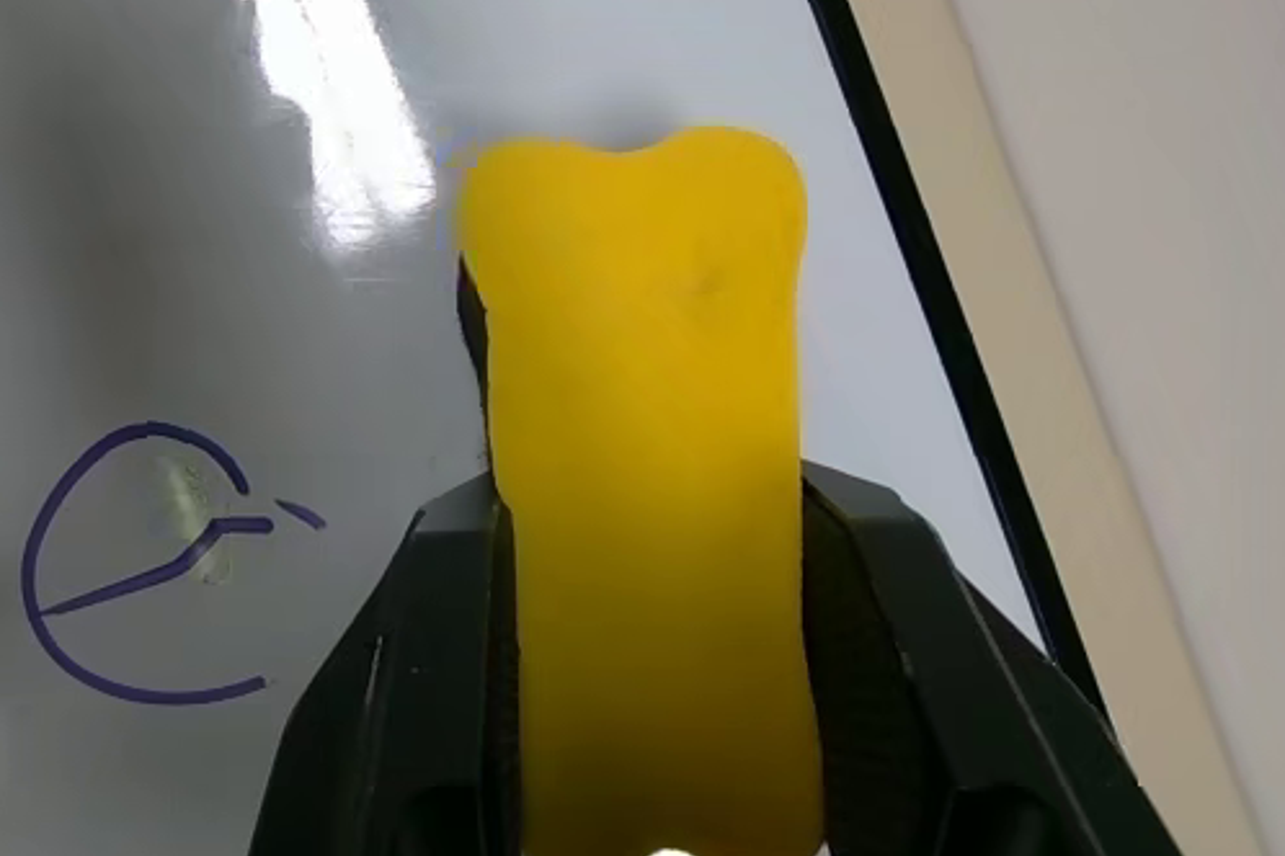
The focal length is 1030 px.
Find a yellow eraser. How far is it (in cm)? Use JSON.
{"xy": [646, 496], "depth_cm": 8.8}
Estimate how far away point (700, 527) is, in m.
0.088
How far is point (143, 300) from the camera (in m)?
0.114
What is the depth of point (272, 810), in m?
0.062
